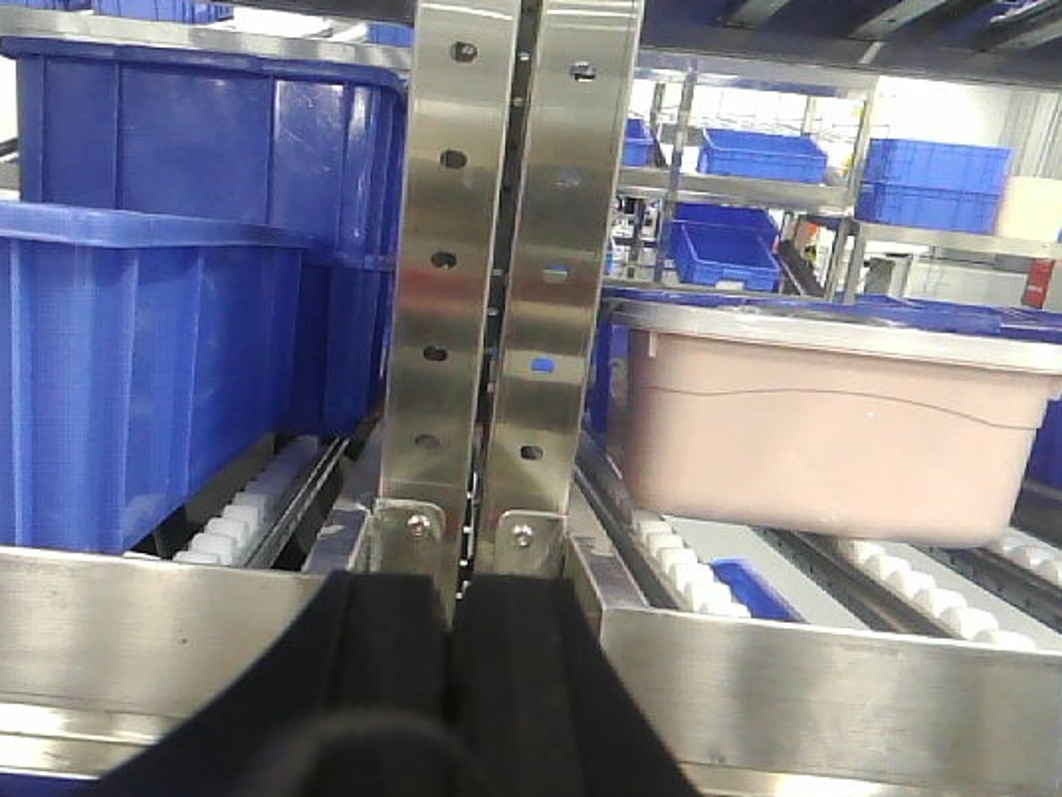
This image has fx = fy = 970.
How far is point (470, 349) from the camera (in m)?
0.50
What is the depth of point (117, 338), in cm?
44.2
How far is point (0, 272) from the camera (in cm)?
39.8
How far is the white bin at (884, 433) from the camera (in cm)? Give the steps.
Real size ≈ 27.8 cm
Endpoints: (631, 405), (1029, 449)
Apparent size = sqrt((1029 - 631)^2 + (449 - 405)^2) = 400 px
Distance from the camera = focal length * real size / apparent size = 970 * 27.8 / 400 = 67.4 cm
